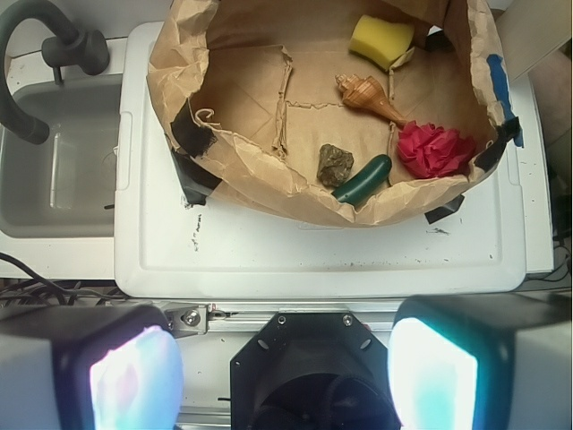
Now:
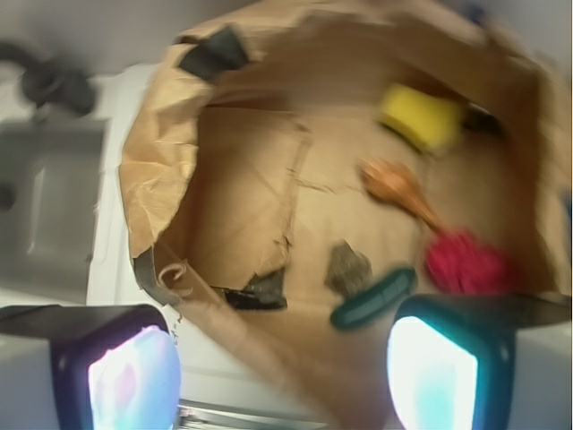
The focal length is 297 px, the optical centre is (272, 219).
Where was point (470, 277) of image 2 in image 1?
[432, 151]
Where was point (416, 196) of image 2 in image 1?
[385, 101]
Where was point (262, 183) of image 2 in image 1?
[258, 106]
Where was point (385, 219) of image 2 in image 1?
[362, 126]
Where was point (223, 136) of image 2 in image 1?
[222, 73]
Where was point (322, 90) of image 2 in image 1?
[301, 29]
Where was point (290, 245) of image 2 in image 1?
[285, 151]
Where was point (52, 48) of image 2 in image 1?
[72, 14]
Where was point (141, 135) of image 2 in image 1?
[166, 44]
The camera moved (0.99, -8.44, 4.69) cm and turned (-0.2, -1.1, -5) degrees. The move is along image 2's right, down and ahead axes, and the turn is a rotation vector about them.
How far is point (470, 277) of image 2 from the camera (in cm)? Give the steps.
In image 1: (432, 151)
Lens distortion: too large to triangulate
Depth by eye ≈ 19.2 cm
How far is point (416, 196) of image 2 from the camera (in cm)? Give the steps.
In image 1: (385, 101)
Lens distortion: small
Corrected for the turn = (385, 101) rotated by (0.2, 1.1, 5) degrees = (402, 110)
Parallax in y = 110 − 196 = -86 px
Pixels from centre = 110 − 219 = -109 px
Depth = (focal length × move down − pixels from centre × move ahead) / parallax = (297 × (-8.44) − (-109) × 4.69) / (-86) = (-2506.68 − (-511.21)) / (-86) = -1995.47 / (-86) = 23.2 cm
